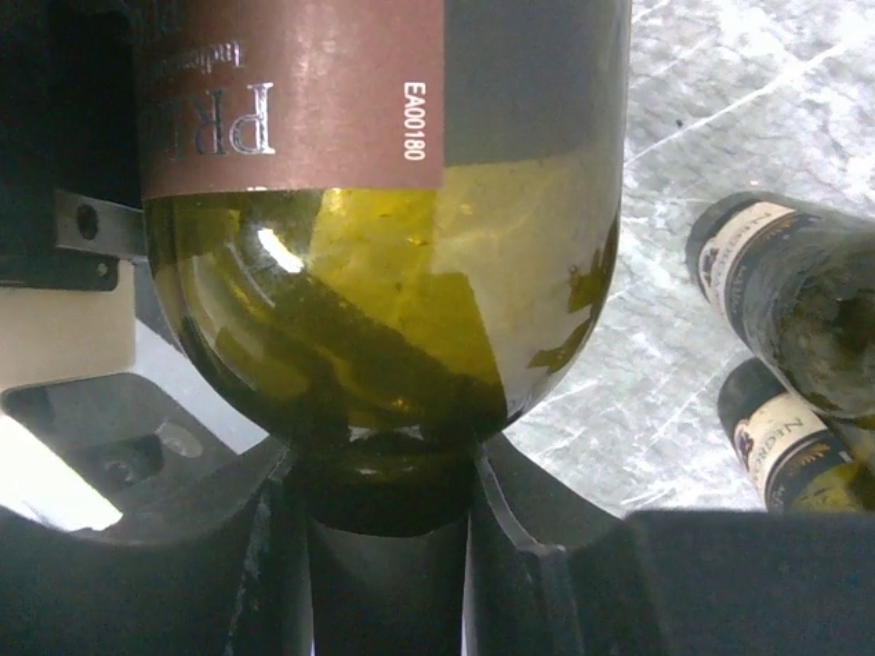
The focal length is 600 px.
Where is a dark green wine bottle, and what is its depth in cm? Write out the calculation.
Location: (850, 296)
Opposite edges: (823, 413), (868, 220)
Size in the image = sqrt((868 - 823)^2 + (413 - 220)^2) = 198 px
Actual size ≈ 7.2 cm
Depth = focal length * actual size / size in the image = 600 * 7.2 / 198 = 21.8 cm
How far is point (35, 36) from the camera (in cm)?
8.8
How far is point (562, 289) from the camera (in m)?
0.09
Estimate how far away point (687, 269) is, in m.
0.40
